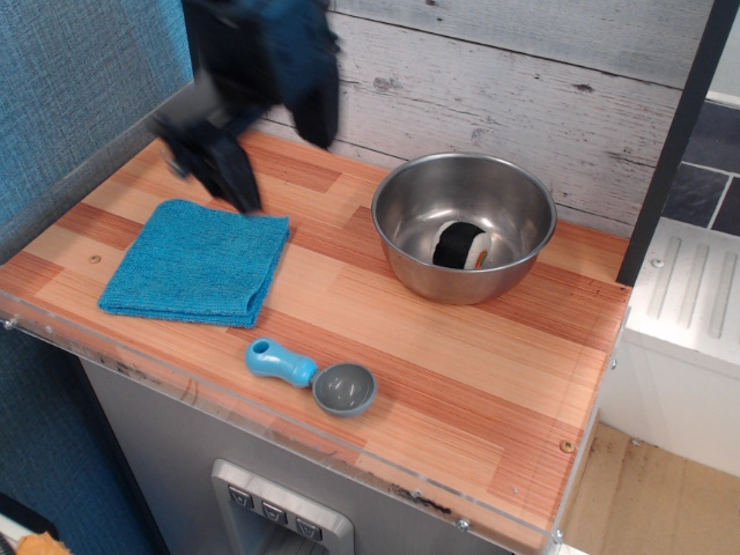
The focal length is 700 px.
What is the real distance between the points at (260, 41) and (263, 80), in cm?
2.0
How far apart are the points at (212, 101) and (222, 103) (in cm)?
0.5
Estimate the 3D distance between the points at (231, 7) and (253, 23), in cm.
1.0
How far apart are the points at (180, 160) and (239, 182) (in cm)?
2.8
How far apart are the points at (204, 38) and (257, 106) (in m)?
0.039
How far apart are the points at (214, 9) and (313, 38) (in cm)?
3.9
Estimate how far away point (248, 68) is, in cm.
27.5
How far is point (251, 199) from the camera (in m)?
0.319
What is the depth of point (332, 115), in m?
0.339
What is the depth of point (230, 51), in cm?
27.4
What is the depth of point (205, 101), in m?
0.282
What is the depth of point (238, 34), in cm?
26.2
